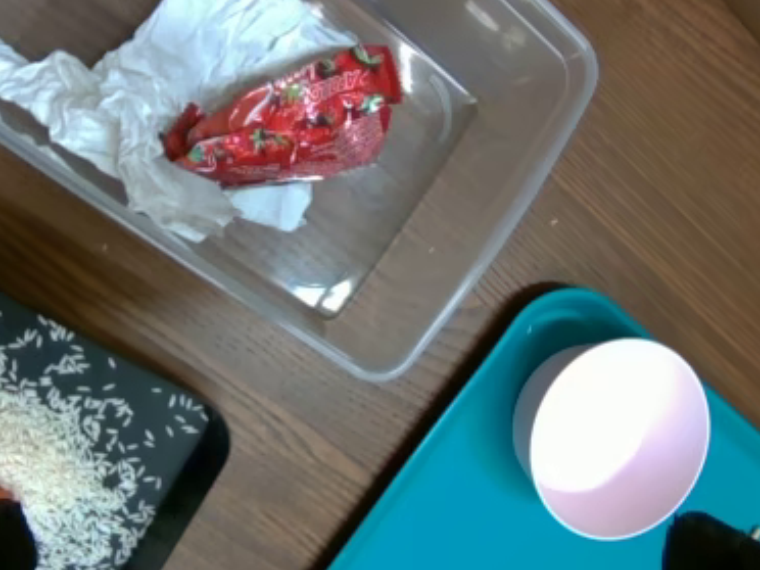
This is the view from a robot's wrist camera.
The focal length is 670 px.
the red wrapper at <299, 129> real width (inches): 1.9
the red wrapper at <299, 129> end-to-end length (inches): 4.4
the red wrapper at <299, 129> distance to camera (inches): 12.2
